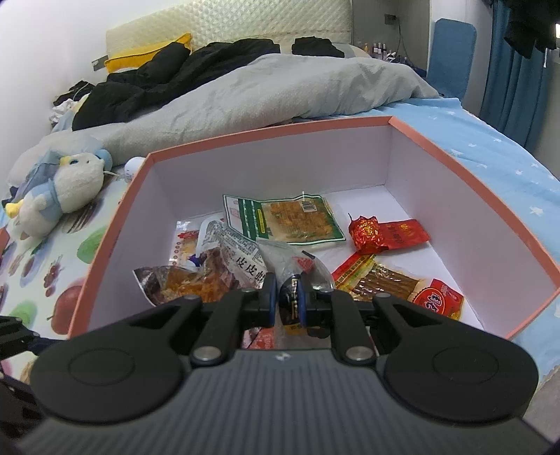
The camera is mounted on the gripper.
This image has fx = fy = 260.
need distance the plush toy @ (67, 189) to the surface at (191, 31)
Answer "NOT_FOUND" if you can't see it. 1.596 m
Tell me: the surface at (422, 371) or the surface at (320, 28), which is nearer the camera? the surface at (422, 371)
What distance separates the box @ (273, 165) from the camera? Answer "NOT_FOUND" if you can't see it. 0.341 m
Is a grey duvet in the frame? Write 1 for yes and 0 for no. 1
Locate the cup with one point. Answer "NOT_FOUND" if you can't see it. NOT_FOUND
